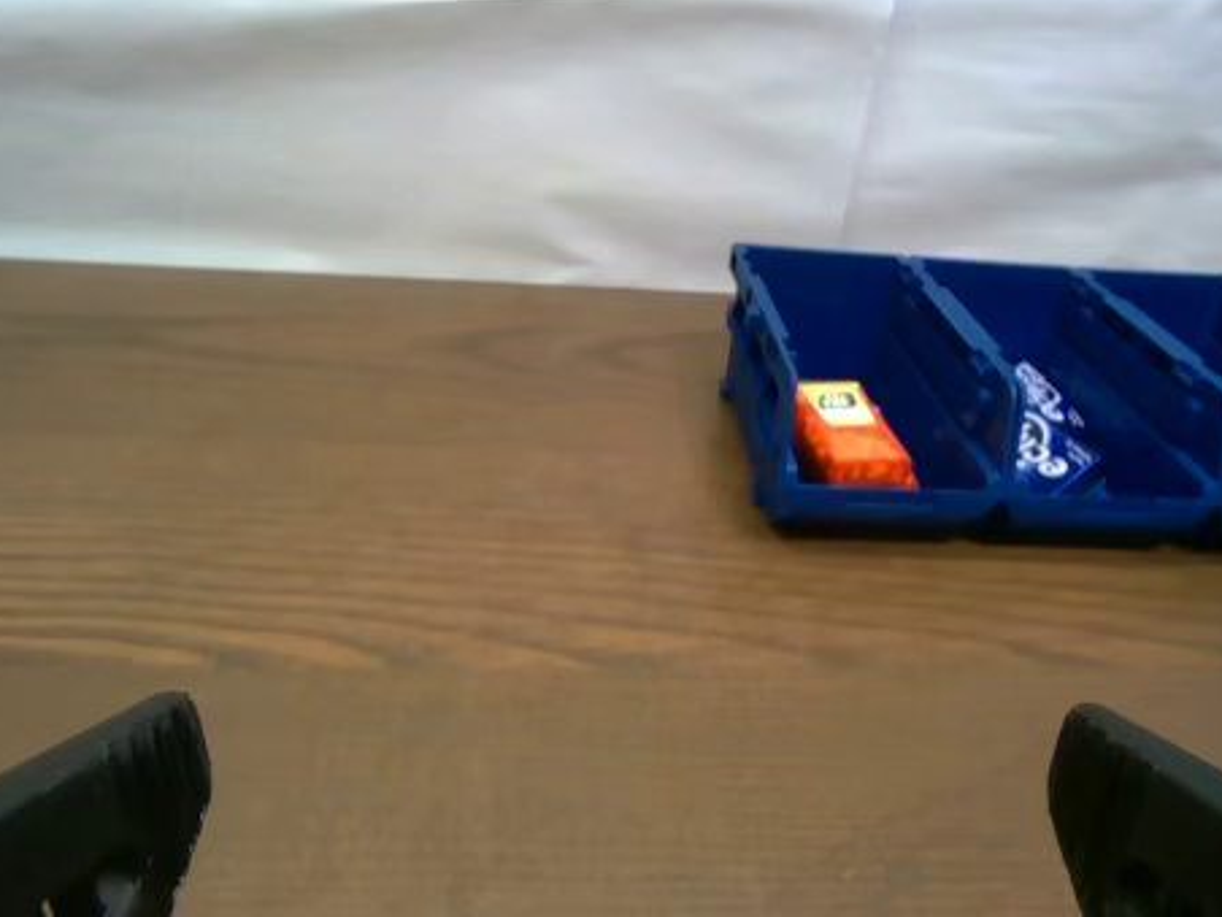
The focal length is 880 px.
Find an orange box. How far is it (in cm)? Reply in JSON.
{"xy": [855, 455], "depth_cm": 37.7}
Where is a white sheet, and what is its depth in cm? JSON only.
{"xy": [463, 109], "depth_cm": 54.6}
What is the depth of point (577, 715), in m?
0.304
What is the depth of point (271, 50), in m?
0.522
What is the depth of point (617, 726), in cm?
30.2
